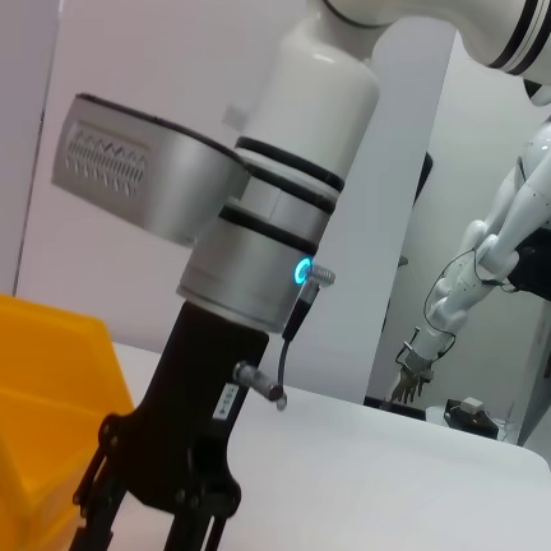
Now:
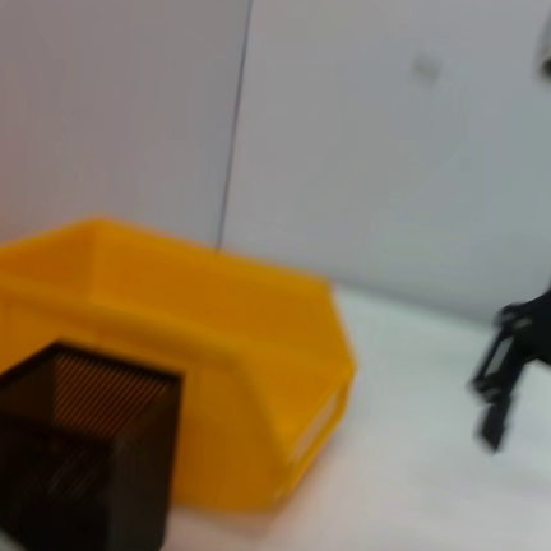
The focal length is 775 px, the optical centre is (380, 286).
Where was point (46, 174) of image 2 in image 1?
out of view
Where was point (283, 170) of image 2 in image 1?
[85, 221]
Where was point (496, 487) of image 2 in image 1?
[287, 533]
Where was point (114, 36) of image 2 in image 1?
out of view
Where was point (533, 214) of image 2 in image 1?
[345, 269]
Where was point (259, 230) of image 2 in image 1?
[57, 285]
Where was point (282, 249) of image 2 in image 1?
[83, 305]
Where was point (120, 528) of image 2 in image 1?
out of view
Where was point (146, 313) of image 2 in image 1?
out of view
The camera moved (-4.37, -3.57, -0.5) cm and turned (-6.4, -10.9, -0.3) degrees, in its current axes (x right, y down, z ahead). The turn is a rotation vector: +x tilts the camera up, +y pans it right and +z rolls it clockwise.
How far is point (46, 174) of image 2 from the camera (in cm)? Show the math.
In image 1: out of view, so can't triangulate
Depth ≈ 58.1 cm
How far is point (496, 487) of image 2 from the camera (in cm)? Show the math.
In image 1: (287, 533)
Lens distortion: small
With the camera's turn undone = (287, 533) rotated by (6.4, 10.9, 0.3) degrees = (435, 439)
Parallax in x = 435 − 496 = -61 px
Pixels from centre = 435 − 380 = 55 px
Depth = (focal length × move right − pixels from centre × move ahead) / parallax = (775 × (-4.37) − 55 × (-0.5)) / (-61) = (-3386.75 − (-27.5)) / (-61) = -3359.25 / (-61) = 55.1 cm
